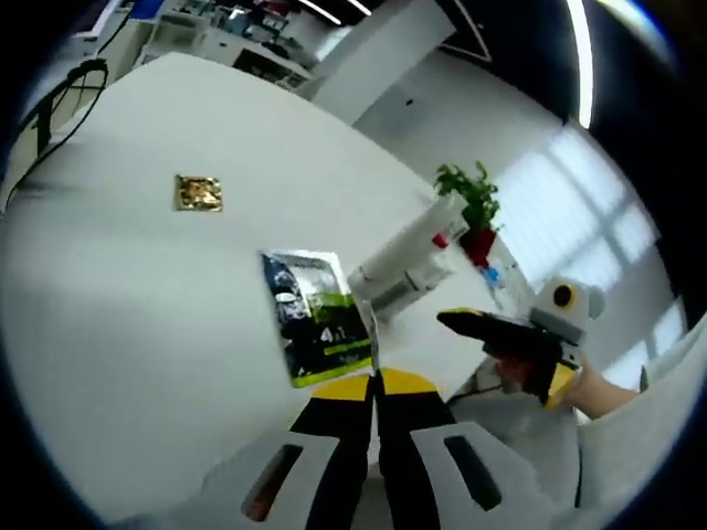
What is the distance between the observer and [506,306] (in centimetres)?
115.1

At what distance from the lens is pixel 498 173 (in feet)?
6.970

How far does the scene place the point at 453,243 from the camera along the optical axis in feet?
3.283

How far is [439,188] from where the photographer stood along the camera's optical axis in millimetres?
1127

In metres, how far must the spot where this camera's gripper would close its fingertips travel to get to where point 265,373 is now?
0.104

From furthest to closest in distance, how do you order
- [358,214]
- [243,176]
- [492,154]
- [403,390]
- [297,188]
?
[492,154]
[358,214]
[297,188]
[243,176]
[403,390]

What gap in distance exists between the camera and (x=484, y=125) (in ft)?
7.165

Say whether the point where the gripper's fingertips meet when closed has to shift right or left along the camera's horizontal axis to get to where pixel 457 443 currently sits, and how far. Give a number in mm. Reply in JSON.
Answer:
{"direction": "right", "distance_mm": 31}

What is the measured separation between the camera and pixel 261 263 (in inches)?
9.61

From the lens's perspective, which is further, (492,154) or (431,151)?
(431,151)

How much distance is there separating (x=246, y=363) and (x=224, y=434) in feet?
0.221

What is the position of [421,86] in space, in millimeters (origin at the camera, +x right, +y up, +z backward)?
(955, 2680, -2706)

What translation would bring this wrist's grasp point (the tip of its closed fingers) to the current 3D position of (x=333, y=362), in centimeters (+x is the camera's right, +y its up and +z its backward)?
(-2.4, -5.3, -10.5)

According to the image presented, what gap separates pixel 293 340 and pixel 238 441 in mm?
113

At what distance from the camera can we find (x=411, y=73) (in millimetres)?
2801

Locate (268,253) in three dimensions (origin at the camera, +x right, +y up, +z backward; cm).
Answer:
(-10.3, 1.2, -25.8)

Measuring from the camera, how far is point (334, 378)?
0.220 m

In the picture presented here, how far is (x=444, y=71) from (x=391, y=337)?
12.791 feet

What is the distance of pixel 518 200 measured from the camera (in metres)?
1.992

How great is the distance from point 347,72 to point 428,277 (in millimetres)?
2892

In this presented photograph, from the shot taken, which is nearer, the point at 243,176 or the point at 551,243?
the point at 243,176

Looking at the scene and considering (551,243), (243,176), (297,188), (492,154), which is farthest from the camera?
(492,154)

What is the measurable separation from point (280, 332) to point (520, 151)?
2878 millimetres

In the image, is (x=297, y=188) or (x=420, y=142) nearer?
(x=297, y=188)

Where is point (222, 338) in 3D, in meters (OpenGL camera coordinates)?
(-0.116, -0.064, -0.168)

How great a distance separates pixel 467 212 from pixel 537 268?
160.6 centimetres

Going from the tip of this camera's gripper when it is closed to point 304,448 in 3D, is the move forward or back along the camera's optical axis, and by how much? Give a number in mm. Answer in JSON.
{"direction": "back", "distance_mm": 76}
